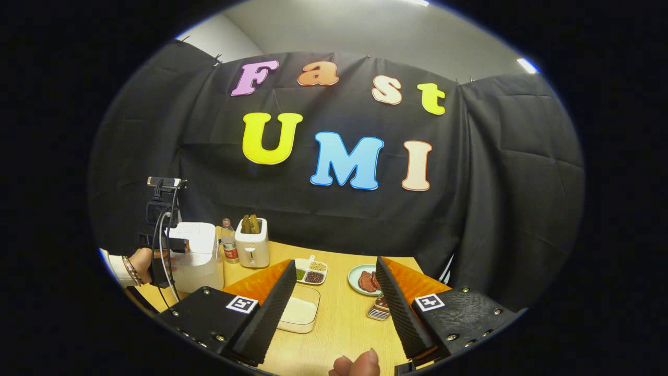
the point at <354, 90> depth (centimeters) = 75
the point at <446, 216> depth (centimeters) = 82
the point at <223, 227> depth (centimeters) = 51
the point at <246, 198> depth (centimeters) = 81
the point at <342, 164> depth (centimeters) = 81
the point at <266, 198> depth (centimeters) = 82
